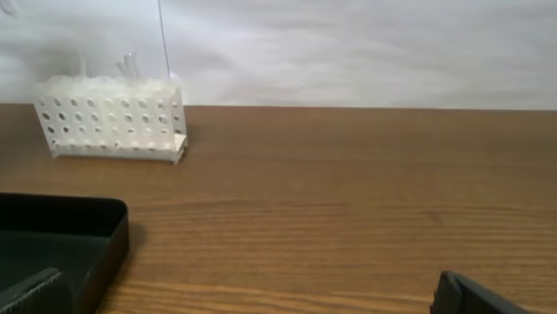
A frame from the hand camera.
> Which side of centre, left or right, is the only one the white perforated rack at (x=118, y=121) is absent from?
right
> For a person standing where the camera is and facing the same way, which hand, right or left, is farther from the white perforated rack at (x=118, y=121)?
right
